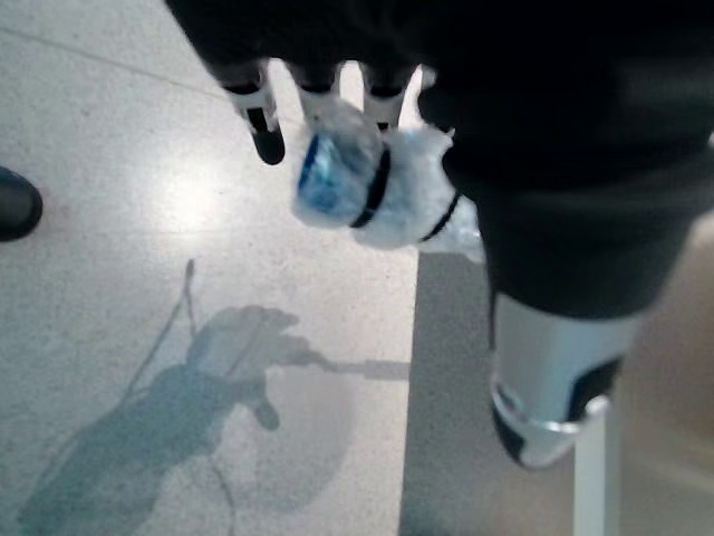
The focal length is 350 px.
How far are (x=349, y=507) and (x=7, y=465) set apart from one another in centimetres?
30.6

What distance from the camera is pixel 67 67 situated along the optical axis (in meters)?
0.346

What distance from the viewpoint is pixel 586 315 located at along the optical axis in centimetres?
6.9

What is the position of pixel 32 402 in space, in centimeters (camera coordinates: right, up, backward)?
(-28.3, -9.9, -29.8)

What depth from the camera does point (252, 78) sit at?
0.359 feet

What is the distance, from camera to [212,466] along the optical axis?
33.5 cm

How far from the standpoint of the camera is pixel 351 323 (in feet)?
1.318

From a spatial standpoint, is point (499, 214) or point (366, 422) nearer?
point (499, 214)

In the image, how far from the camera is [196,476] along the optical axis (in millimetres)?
330

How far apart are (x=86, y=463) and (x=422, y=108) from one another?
1.285 ft

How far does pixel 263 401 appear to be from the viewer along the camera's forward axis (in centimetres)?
36.0

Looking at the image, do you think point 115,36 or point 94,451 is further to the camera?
point 115,36

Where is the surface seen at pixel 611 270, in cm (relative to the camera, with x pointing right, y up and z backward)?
(4.4, 0.3, -6.2)

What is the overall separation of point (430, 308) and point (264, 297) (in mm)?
203

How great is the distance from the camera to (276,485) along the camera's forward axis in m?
0.352

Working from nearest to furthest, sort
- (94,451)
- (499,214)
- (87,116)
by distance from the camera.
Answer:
(499,214), (94,451), (87,116)

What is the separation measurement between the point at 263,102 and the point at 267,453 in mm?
334

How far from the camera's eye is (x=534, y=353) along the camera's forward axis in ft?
0.256

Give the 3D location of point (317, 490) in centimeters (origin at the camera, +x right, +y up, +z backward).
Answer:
(-4.8, -21.2, -36.4)

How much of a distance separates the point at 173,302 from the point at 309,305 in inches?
5.27

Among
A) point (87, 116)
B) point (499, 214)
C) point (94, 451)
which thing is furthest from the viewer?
point (87, 116)

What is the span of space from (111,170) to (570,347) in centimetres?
42.1

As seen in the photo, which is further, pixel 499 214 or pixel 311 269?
pixel 311 269
